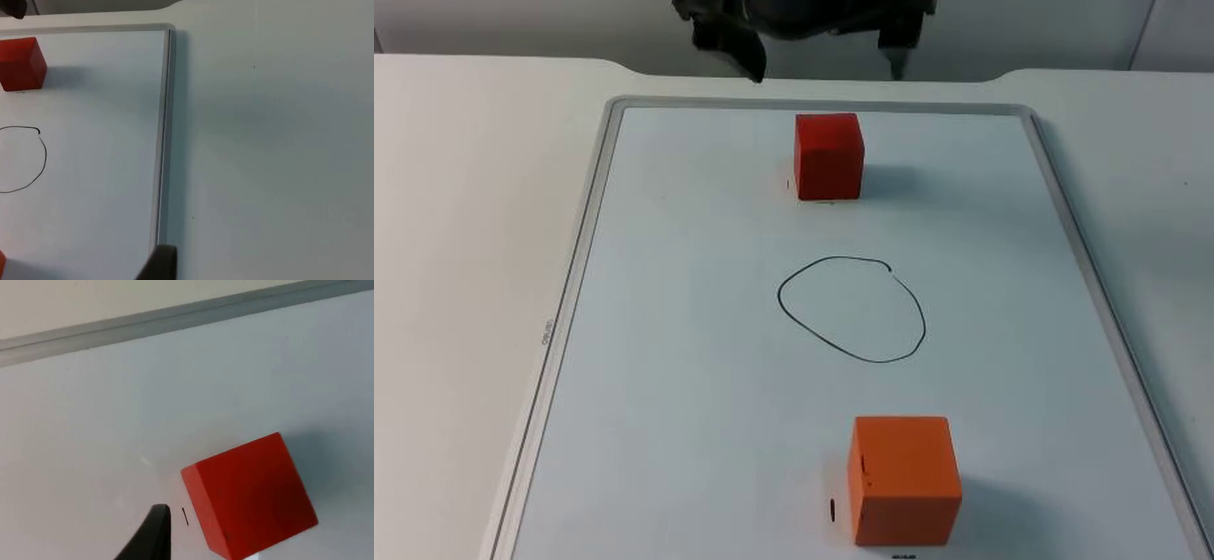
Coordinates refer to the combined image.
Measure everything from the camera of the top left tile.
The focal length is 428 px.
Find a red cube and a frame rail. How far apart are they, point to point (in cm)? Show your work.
Red cube: pixel (18, 64), depth ~ 54.9 cm
Frame rail: pixel (164, 135), depth ~ 51.3 cm
Difference across the image ~ 20.8 cm
Depth difference = 54.9 - 51.3 = 3.6 cm
Total distance = sqrt(difference across the image**2 + depth difference**2) = sqrt(20.8**2 + 3.6**2) = 21.1 cm
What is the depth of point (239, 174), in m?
0.475
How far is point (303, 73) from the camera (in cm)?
58.1
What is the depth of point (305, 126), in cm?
51.7
